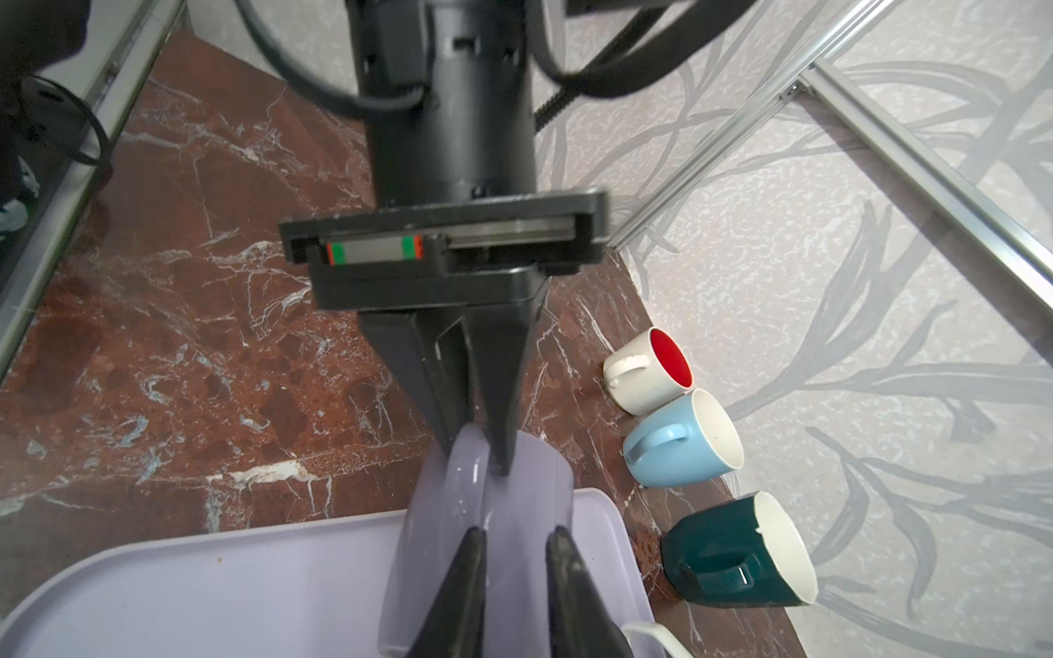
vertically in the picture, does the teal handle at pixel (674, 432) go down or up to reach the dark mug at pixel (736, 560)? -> down
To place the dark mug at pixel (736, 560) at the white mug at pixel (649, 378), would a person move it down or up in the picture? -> up
